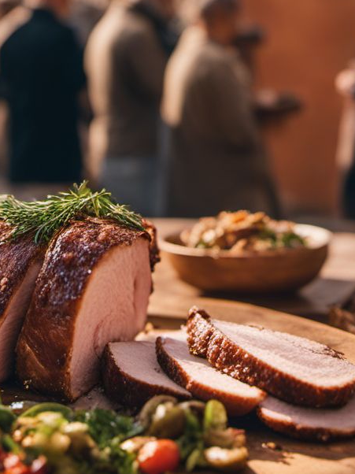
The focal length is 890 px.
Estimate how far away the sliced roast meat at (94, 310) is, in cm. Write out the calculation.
Opposite edges: (115, 222), (61, 399)
Real size ≈ 13.8 cm
Size in the image = sqrt((115 - 61)^2 + (399 - 222)^2) = 185 px
Distance from the camera = focal length * real size / size in the image = 890 * 13.8 / 185 = 66.4 cm
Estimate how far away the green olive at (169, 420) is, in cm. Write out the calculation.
Opposite edges: (169, 401), (169, 439)
Real size ≈ 2.4 cm
Size in the image = 439 - 401 = 38 px
Distance from the camera = focal length * real size / size in the image = 890 * 2.4 / 38 = 56.2 cm
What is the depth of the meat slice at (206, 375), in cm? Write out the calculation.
Opposite edges: (155, 341), (257, 408)
Real size ≈ 8.5 cm
Size in the image = sqrt((257 - 155)^2 + (408 - 341)^2) = 122 px
Distance from the camera = focal length * real size / size in the image = 890 * 8.5 / 122 = 62.0 cm
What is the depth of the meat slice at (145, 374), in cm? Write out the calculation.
Opposite edges: (105, 391), (188, 392)
Real size ≈ 6.0 cm
Size in the image = sqrt((188 - 105)^2 + (392 - 391)^2) = 83 px
Distance from the camera = focal length * real size / size in the image = 890 * 6.0 / 83 = 64.3 cm
